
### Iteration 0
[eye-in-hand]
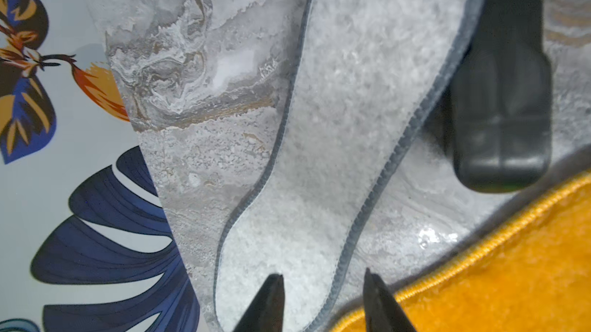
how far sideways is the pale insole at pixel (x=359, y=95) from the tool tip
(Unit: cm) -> 1.6 centimeters right

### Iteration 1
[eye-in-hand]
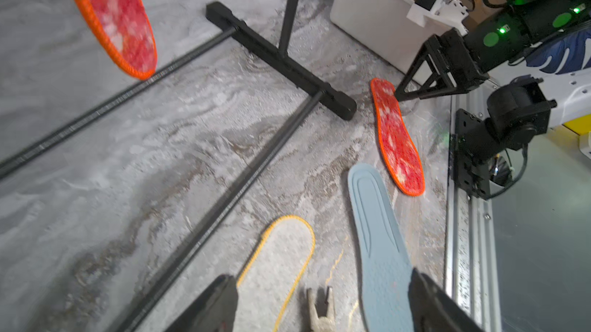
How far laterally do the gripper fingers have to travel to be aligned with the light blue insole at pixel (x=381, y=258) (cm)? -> 7.6 centimeters right
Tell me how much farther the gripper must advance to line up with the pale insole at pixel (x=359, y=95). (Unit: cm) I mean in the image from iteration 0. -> 4.8 centimeters
